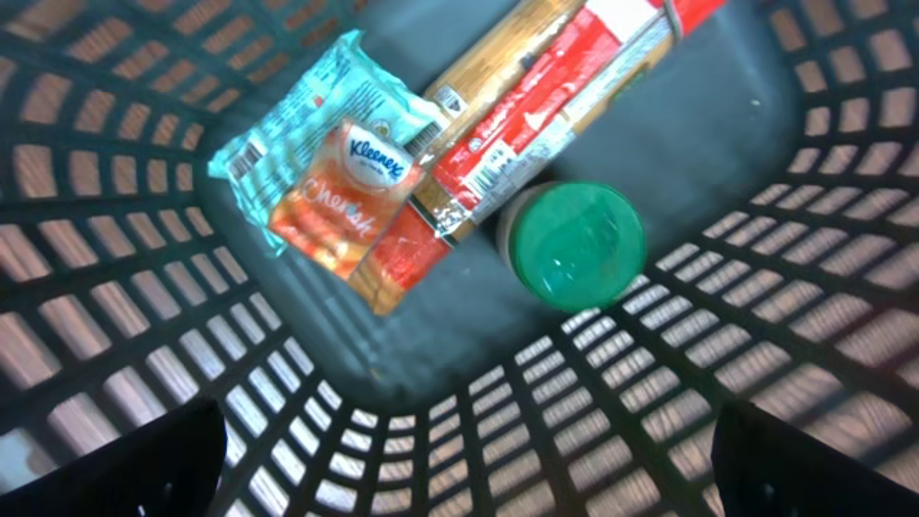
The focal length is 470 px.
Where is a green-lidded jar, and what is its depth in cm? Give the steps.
Location: (569, 227)
Endpoints: (572, 183), (572, 310)
Size in the image = 310 - 183 = 127 px
True size ≈ 6.4 cm
Distance from the camera = focal length × true size / size in the image = 470 × 6.4 / 127 = 23.7 cm
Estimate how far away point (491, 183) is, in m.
0.28
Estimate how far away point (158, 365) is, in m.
0.20
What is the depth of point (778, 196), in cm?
28.3
